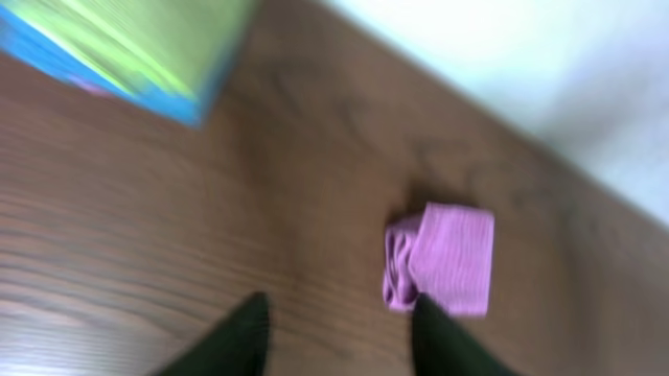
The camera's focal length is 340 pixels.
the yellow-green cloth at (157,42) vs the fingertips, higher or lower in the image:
Higher.
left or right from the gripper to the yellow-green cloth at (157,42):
Left.
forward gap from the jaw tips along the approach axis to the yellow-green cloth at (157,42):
6.2 inches.
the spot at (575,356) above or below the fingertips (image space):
Below.
